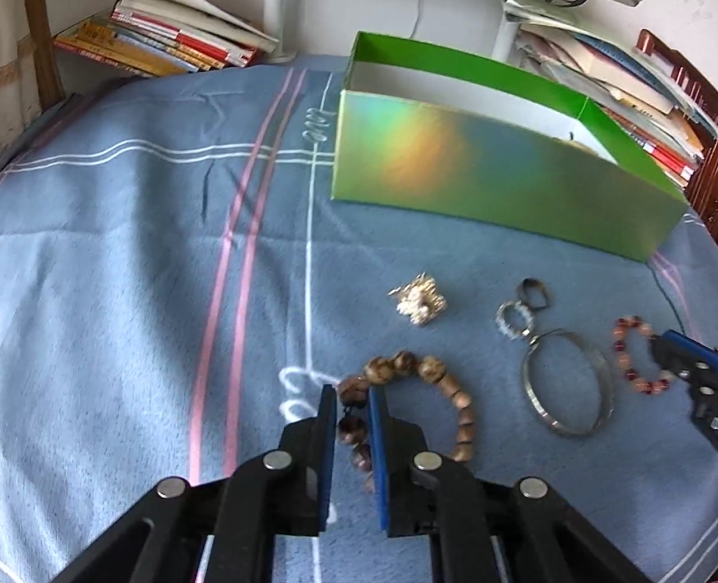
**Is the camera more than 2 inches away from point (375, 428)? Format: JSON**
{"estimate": true}

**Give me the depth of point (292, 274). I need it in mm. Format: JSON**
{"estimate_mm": 174}

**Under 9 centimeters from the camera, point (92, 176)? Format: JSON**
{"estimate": false}

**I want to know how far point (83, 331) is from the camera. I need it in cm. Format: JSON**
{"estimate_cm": 13.6}

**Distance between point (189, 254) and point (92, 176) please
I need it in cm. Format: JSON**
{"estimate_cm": 15.5}

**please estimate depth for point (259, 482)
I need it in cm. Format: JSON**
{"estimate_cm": 6.6}

